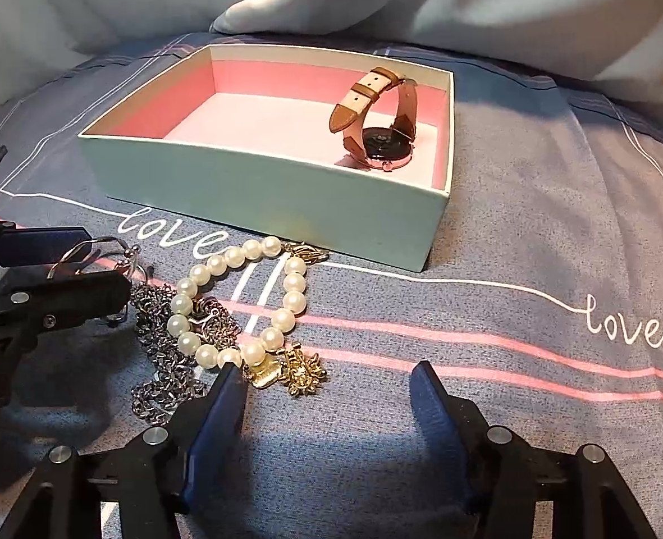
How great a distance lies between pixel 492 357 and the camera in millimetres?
128

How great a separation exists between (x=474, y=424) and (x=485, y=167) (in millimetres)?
178

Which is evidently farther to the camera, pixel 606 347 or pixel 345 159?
pixel 345 159

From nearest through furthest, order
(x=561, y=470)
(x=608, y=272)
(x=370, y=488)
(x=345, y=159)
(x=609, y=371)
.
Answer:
(x=561, y=470) → (x=370, y=488) → (x=609, y=371) → (x=608, y=272) → (x=345, y=159)

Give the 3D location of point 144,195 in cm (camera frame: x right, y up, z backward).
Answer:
(-10.7, 4.3, -17.5)

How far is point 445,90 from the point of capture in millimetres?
218

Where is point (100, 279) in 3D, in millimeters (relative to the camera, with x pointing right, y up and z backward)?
(-88, -3, -111)

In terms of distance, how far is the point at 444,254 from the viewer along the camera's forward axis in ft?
0.541

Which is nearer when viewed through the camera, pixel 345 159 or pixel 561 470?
pixel 561 470

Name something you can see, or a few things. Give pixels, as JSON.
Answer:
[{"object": "pearl bracelet", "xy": [236, 302]}, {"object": "dark chain", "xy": [168, 341]}]

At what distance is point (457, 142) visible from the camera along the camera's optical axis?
223 mm

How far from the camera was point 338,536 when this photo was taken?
0.285ft

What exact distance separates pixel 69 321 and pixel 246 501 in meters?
0.088

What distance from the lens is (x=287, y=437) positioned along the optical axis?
11.1cm

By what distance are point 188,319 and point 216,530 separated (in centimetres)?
8.8

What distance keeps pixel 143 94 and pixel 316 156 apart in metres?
0.130

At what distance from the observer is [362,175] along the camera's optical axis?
0.127m

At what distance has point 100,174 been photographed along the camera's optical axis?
171mm
